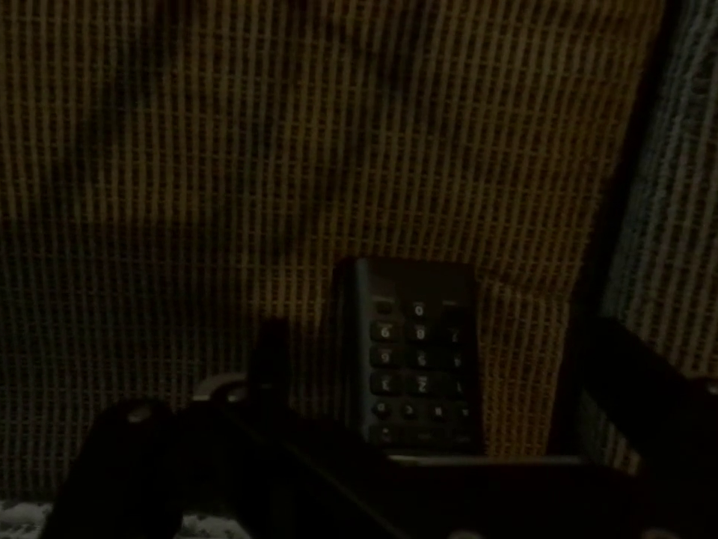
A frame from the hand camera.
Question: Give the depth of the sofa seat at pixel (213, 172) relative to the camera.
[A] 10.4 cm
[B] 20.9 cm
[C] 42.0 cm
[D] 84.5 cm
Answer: [B] 20.9 cm

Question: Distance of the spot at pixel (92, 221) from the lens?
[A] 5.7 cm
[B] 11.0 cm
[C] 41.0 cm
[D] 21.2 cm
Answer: [D] 21.2 cm

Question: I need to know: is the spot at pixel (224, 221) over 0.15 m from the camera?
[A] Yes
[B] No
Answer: [A] Yes

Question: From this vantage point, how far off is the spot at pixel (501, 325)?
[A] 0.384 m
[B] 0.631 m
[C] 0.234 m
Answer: [C] 0.234 m

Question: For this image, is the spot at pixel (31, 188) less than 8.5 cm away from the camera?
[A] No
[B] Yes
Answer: [A] No

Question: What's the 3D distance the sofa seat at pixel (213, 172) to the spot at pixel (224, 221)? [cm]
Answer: 1.9 cm

